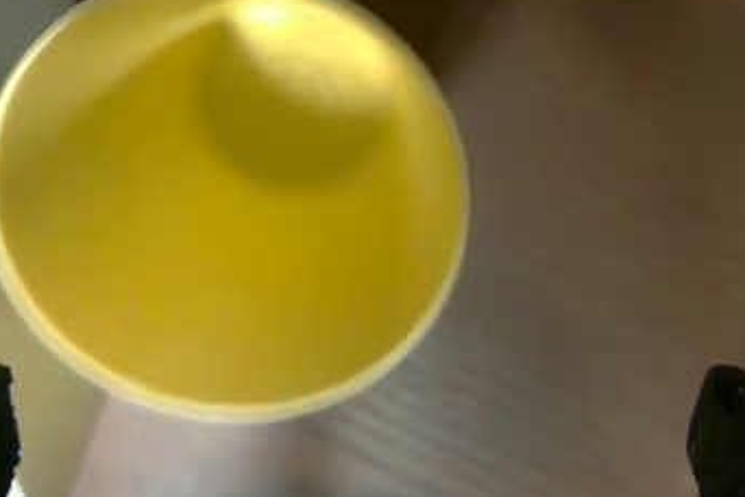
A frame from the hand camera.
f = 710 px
Should the end effector go left or right so it's aligned with the yellow cup?
left
Need depth of the yellow cup from the camera. Roughly is fine. Spell it out.
seven inches
